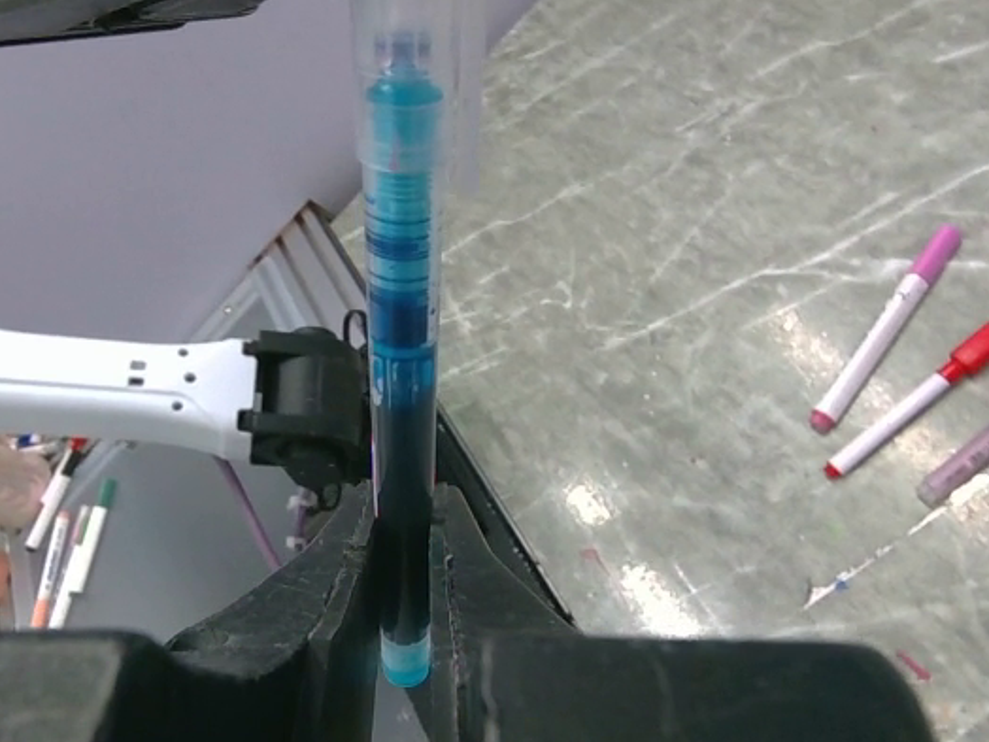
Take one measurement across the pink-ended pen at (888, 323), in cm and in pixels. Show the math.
Actual size ≈ 12.7 cm
Edges: (815, 430), (956, 227)
Size in the image = √((956 − 815)² + (430 − 227)²) = 247 px
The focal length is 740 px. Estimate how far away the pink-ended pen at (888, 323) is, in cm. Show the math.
Depth = focal length × actual size / size in the image = 740 × 12.7 / 247 = 38.0 cm
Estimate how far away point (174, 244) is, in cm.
69.4
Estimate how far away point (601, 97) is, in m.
0.558
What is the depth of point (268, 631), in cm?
7.6
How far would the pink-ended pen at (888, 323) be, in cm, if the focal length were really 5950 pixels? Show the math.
Depth = focal length × actual size / size in the image = 5950 × 12.7 / 247 = 305.9 cm
